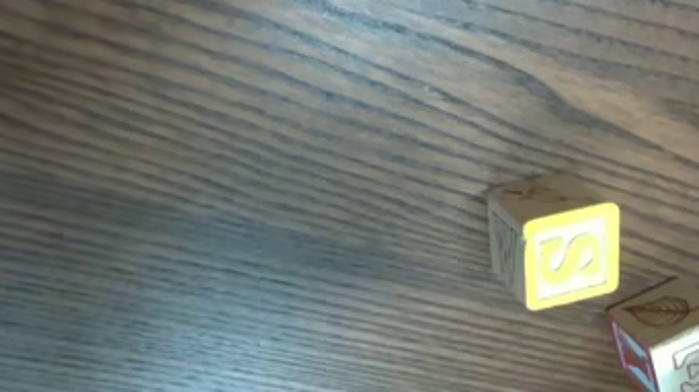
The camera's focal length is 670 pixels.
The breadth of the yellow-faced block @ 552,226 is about 4 centimeters.
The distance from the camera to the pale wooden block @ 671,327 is 22 centimeters.
